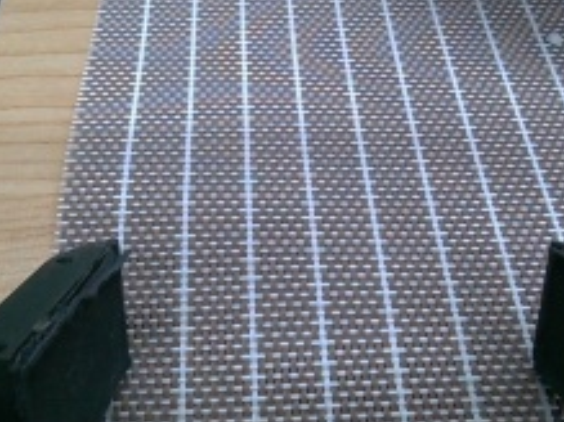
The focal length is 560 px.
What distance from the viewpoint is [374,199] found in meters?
0.123

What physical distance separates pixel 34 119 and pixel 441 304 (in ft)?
0.339

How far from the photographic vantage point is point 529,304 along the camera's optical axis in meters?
0.109

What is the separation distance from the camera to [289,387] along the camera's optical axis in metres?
0.101

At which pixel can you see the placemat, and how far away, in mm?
(330, 194), 124 mm

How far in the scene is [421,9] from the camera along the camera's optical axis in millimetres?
156

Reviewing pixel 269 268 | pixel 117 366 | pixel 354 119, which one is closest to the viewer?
pixel 117 366

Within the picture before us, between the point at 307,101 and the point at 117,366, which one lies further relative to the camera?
the point at 307,101

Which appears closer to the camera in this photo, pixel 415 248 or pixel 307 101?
pixel 415 248

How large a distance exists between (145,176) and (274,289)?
40 mm

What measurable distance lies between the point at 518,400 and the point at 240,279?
0.057 meters

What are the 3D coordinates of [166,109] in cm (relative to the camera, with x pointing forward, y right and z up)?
(13.7, -2.8, 2.5)

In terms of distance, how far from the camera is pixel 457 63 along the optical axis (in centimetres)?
14.5

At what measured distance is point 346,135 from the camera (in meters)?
0.133

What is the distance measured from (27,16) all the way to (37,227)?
7.0 centimetres

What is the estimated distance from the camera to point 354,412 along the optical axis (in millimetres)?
98

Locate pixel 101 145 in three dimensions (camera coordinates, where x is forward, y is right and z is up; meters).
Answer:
(0.131, -0.042, 0.015)

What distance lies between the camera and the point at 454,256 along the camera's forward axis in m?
0.115
